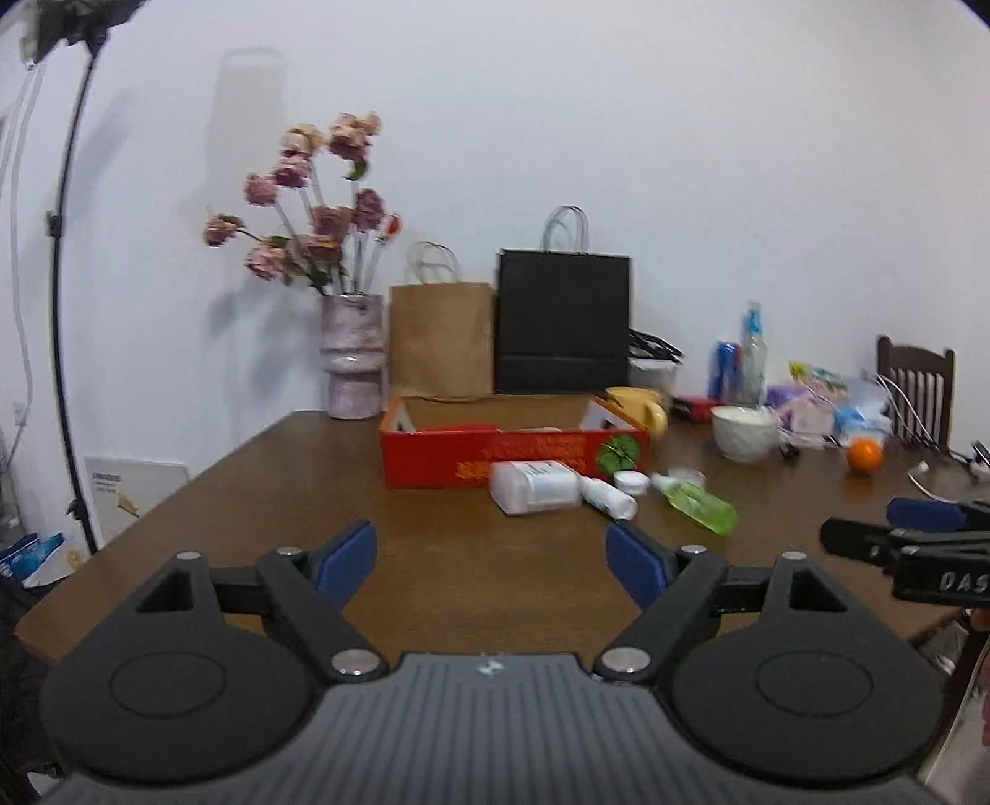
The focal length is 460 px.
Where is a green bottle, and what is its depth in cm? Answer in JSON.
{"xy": [703, 505], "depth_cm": 44.2}
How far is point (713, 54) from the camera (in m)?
0.799
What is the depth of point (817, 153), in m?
0.851
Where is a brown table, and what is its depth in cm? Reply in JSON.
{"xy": [309, 495], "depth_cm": 51.2}
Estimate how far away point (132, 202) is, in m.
0.834
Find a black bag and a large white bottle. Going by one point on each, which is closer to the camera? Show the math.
Black bag: at (563, 322), depth ≈ 84.5 cm
Large white bottle: at (535, 486), depth ≈ 46.7 cm
Comparison: 46.7 < 84.5
Closer: large white bottle
